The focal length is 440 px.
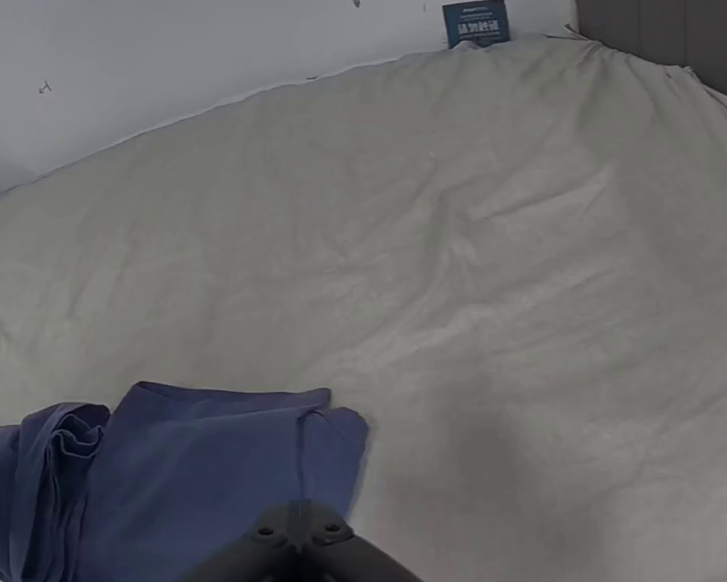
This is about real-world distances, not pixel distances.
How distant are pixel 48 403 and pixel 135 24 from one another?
1.12 m

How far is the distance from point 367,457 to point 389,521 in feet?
0.15

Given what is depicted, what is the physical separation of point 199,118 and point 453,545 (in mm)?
1045

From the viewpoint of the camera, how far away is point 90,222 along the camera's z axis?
0.63 meters

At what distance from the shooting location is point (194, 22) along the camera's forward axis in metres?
0.99

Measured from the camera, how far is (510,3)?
1007 mm

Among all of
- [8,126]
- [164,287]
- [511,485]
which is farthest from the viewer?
[8,126]

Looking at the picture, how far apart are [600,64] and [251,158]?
26.59 inches

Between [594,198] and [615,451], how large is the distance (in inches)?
10.88

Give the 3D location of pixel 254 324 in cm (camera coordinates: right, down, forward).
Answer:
(-9.6, 2.9, 37.5)

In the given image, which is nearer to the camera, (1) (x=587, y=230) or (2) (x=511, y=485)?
(2) (x=511, y=485)

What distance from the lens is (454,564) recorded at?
20.8 centimetres

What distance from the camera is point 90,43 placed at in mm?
973

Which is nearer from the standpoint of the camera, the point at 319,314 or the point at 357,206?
the point at 319,314

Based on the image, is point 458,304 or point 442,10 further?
point 442,10

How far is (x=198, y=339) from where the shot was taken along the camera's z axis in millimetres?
374

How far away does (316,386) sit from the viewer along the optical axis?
31.6 centimetres

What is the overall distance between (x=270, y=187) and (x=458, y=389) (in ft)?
1.26

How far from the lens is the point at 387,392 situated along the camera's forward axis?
30.1 centimetres

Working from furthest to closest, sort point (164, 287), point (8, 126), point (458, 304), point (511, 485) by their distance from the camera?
point (8, 126), point (164, 287), point (458, 304), point (511, 485)

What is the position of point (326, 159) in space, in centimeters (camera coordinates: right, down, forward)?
(-4.8, -18.2, 58.6)

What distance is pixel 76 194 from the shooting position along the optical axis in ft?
2.57

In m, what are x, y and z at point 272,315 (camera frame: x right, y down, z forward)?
(-0.081, 0.022, 0.379)
